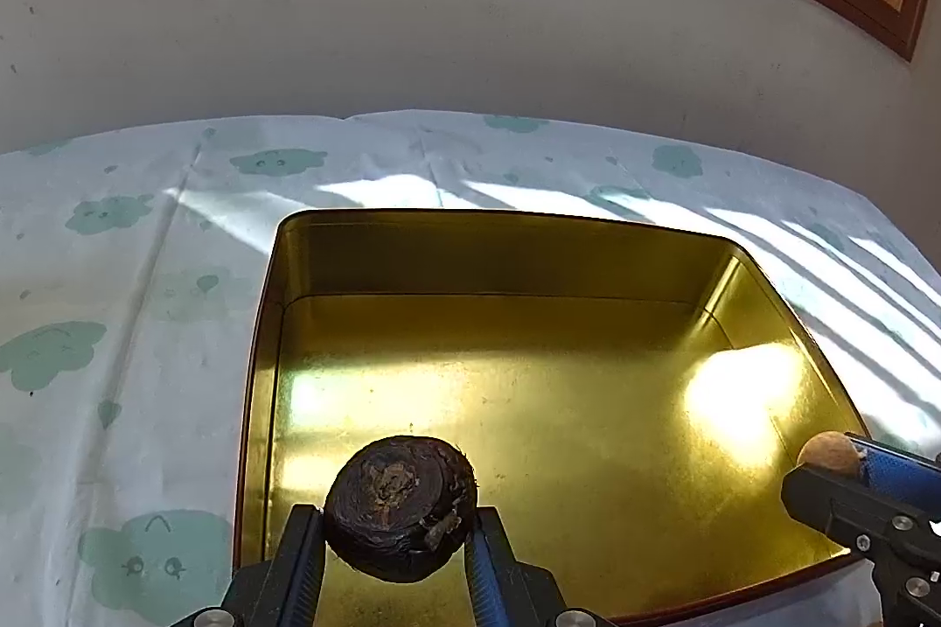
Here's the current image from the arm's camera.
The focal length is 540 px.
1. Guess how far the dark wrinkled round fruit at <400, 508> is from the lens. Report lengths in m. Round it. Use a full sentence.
From the lens, the dark wrinkled round fruit at <400, 508> is about 0.11 m away.
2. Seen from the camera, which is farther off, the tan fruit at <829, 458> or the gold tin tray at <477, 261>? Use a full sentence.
Comparing the tan fruit at <829, 458> with the gold tin tray at <477, 261>, the object at greater depth is the gold tin tray.
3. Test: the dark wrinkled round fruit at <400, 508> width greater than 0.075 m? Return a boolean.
false
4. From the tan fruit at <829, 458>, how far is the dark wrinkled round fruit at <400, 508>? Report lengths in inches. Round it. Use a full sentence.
Going straight from the tan fruit at <829, 458> to the dark wrinkled round fruit at <400, 508> covers 5 in.
